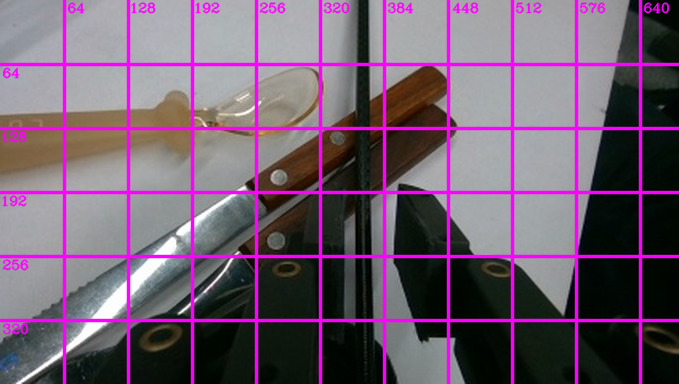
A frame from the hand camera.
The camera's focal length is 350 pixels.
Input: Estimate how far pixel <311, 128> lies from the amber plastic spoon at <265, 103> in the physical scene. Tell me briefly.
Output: I get 2.2 cm.
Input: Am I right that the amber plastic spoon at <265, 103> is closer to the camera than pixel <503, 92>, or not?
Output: yes
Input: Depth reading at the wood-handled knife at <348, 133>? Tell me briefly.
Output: The camera is 13.4 cm from the wood-handled knife at <348, 133>.
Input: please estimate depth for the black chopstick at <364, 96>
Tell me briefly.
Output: It's about 14.1 cm away.
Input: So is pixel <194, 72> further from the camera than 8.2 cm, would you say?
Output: yes
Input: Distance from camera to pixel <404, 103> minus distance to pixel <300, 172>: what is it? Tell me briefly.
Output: My estimate is 2.1 cm.
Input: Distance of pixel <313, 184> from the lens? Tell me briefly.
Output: The depth is 12.7 cm.
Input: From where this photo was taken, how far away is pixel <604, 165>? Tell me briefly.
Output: I'd say 27.0 cm.
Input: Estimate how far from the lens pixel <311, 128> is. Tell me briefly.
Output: The depth is 14.5 cm.
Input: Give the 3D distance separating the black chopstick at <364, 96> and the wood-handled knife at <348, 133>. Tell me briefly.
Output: That's roughly 1.9 cm.
